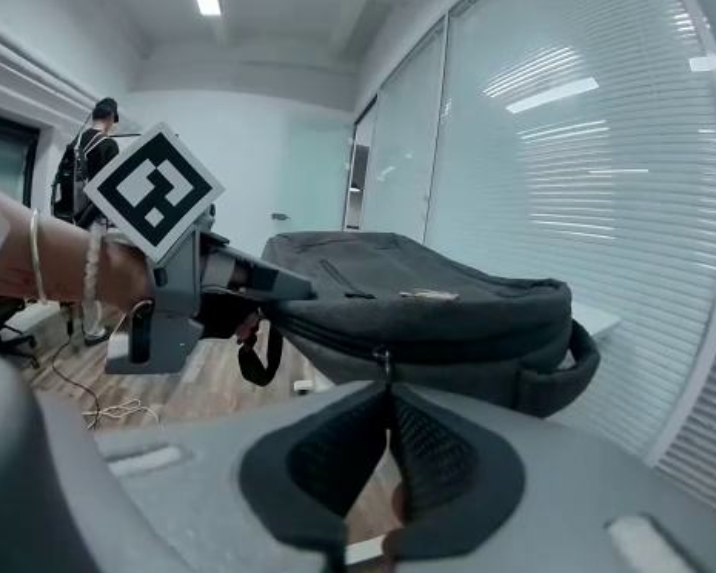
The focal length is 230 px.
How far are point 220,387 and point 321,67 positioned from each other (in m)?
3.785

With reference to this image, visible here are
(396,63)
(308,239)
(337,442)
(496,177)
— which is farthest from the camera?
(396,63)

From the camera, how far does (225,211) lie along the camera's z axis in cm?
265.6

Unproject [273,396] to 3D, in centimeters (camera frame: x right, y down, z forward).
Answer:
(-50.3, 64.2, 128.4)

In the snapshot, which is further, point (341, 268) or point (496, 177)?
point (496, 177)

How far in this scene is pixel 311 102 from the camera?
8.377 feet

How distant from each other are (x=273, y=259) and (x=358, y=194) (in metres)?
2.853

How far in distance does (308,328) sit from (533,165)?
795mm

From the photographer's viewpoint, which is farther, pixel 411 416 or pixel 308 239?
pixel 308 239

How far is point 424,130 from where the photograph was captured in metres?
1.114

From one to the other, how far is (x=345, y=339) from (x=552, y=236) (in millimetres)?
683

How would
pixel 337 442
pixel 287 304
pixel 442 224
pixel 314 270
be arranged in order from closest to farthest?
1. pixel 337 442
2. pixel 287 304
3. pixel 314 270
4. pixel 442 224

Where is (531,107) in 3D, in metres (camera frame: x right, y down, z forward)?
(0.551, -0.587, 0.496)

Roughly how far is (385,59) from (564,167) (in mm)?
2322

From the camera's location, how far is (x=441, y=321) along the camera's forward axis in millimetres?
114

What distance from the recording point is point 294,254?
0.352m

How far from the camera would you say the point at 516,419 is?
61mm

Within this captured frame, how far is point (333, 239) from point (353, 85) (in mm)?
3488

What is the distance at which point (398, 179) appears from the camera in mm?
1443

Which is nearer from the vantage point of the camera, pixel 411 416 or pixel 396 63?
pixel 411 416

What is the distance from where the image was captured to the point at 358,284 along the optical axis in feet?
0.991

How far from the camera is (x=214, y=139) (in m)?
2.386

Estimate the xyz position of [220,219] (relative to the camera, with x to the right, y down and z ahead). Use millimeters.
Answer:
(-1727, -804, 2662)
